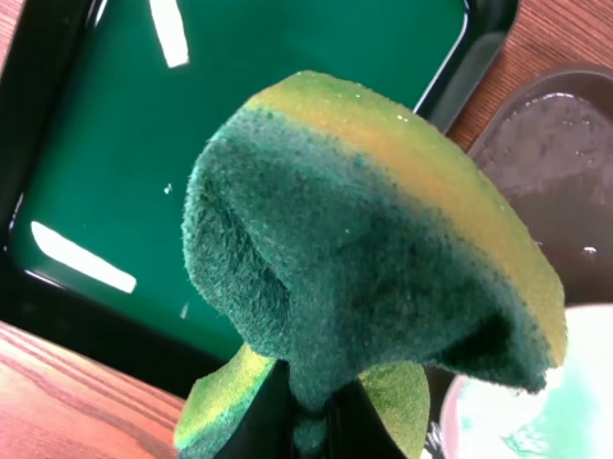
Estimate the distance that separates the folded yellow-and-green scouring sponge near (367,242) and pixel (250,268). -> 2.4 cm
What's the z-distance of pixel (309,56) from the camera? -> 21.7 cm
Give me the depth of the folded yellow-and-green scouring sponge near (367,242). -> 6.3 cm
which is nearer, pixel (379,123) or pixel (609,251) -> pixel (379,123)
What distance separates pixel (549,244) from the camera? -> 25.1 cm
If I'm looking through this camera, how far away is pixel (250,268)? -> 7.6 cm
